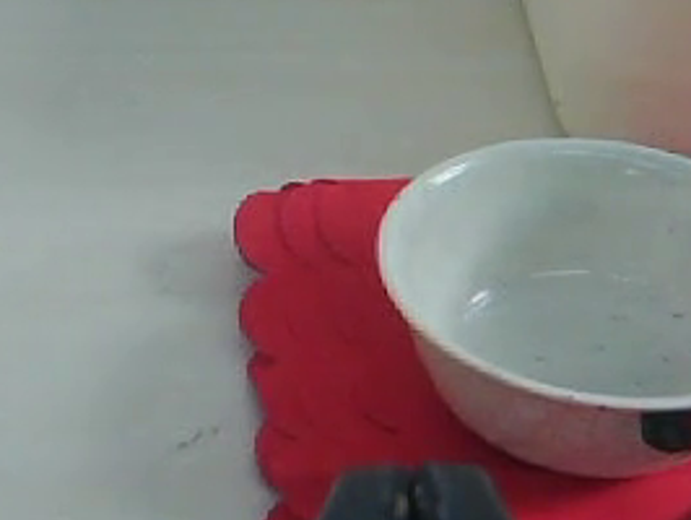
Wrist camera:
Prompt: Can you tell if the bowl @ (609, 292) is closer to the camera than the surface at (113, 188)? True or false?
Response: true

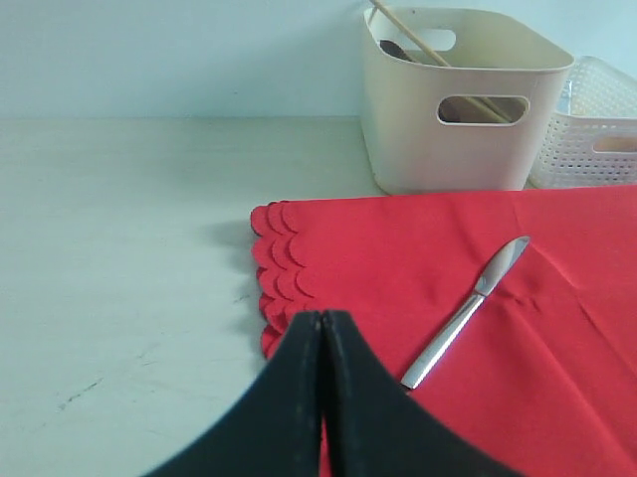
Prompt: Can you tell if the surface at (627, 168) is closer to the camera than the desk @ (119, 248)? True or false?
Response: false

